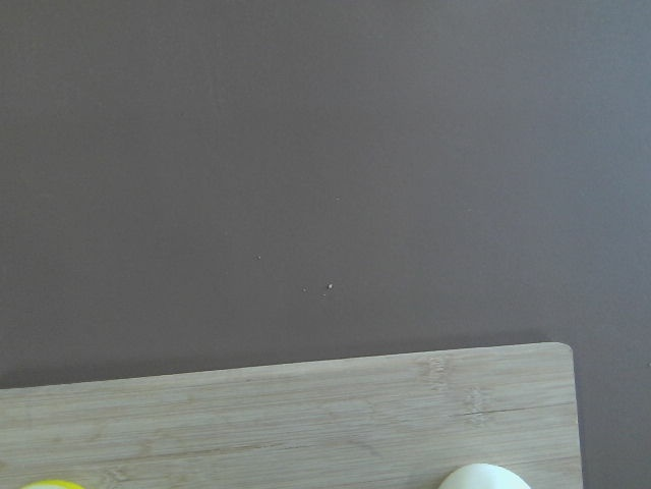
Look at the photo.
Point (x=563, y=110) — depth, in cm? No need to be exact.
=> 31 centimeters.
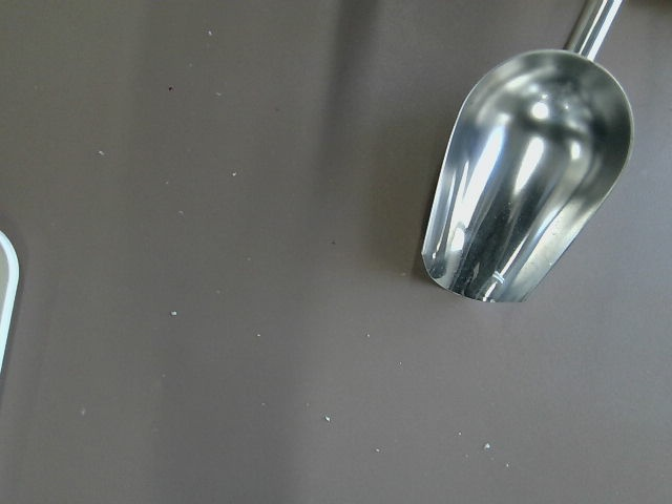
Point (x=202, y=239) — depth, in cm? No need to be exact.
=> 31 centimeters.
